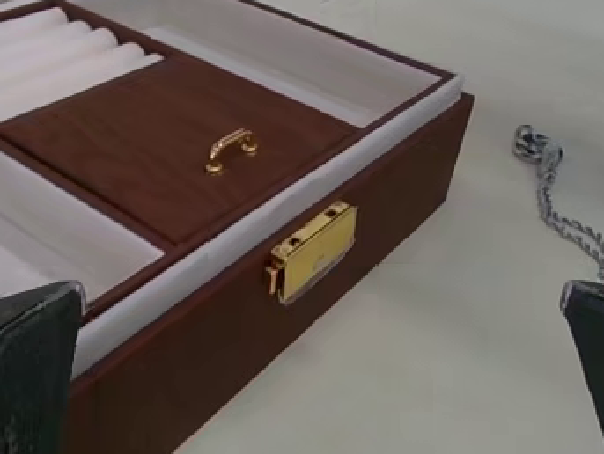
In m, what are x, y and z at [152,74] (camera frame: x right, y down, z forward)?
(-0.051, -0.052, 0.236)

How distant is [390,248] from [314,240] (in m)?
0.078

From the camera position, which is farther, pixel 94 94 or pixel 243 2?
pixel 243 2

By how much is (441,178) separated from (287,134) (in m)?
0.089

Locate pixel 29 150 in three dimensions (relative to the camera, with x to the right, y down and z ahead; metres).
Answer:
(-0.076, -0.021, 0.192)

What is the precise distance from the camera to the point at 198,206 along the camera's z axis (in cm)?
17.8

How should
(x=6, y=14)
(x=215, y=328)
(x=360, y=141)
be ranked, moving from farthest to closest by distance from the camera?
(x=6, y=14), (x=360, y=141), (x=215, y=328)

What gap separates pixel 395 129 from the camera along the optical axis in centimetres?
23.1

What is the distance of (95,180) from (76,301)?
9.5 cm

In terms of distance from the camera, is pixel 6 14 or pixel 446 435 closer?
pixel 446 435

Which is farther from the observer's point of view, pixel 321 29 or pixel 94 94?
pixel 321 29

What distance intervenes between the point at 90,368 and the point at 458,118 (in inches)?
6.86

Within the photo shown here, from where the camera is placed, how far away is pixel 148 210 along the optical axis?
174mm

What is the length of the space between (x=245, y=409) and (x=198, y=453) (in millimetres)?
20

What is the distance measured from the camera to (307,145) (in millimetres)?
210

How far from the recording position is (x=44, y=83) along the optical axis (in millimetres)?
229

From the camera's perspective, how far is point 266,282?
18.5 cm

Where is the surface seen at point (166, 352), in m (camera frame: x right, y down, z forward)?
(-0.032, 0.029, 0.160)

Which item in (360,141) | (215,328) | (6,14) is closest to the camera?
(215,328)

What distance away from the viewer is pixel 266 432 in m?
0.196

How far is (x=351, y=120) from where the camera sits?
0.287 m

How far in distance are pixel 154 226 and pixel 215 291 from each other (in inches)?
0.86

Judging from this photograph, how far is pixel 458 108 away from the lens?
10.35 inches
